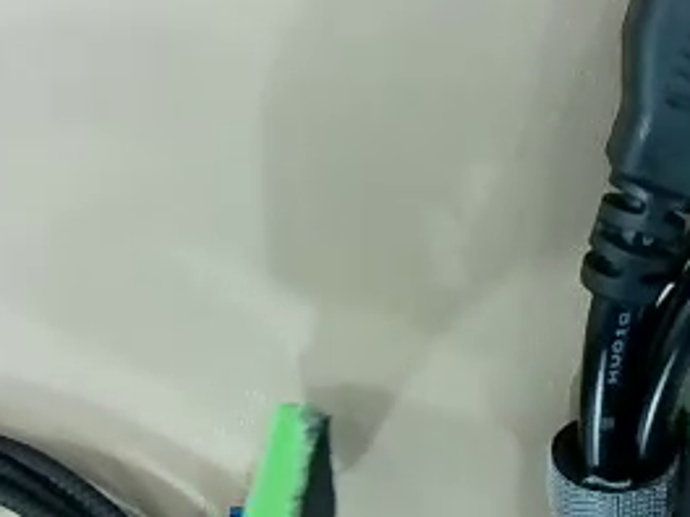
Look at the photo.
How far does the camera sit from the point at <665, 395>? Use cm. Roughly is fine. 12 cm or so.
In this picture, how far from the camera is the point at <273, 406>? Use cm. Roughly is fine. The depth is 16 cm.
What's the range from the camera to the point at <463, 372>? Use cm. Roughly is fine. I'd estimate 15 cm.
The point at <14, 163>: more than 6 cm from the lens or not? Yes
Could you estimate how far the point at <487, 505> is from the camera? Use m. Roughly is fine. Roughly 0.16 m from the viewpoint.
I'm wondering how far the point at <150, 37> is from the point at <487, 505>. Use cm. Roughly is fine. Around 9 cm, point to point.
